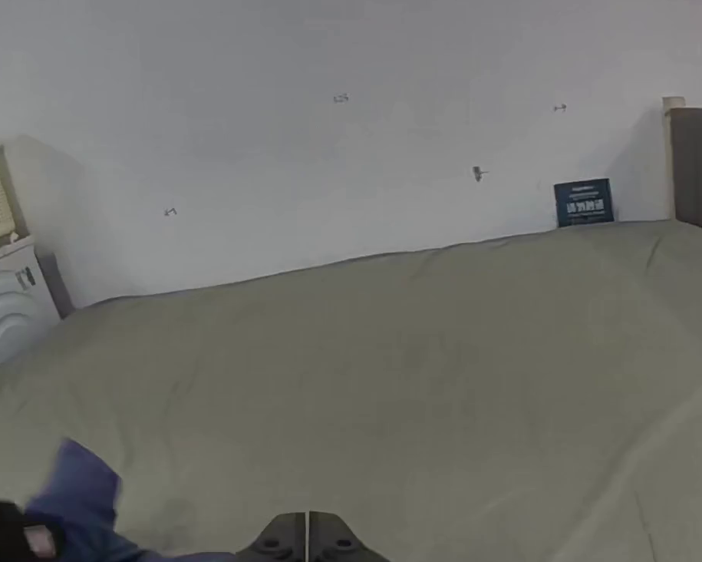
[request] In terms of depth, which comes first from the camera: the surface at <657, 344> or the surface at <287, 279>? Reply in plain English.
[reply] Of the surface at <287, 279> and the surface at <657, 344>, the one nearer the lens is the surface at <657, 344>.
[request] From where this photo was taken, how far away is the surface at <245, 136>? (in metres) Reply in plain English.
[reply] The surface at <245, 136> sits 1.26 m from the camera.
[request] Depth reading at the surface at <173, 259>? (in metres) Reply in plain English.
[reply] In camera coordinates, the surface at <173, 259> has a depth of 1.43 m.
[request] How far from the camera would you say the surface at <80, 411> is? (in metres) Reply in plain English.
[reply] The surface at <80, 411> lies at roughly 0.67 m from the camera.
[request] Find the distance between the surface at <58, 530> and the camera. (in metres) Reply in plain English.
[reply] In this image, the depth of the surface at <58, 530> is roughly 0.22 m.
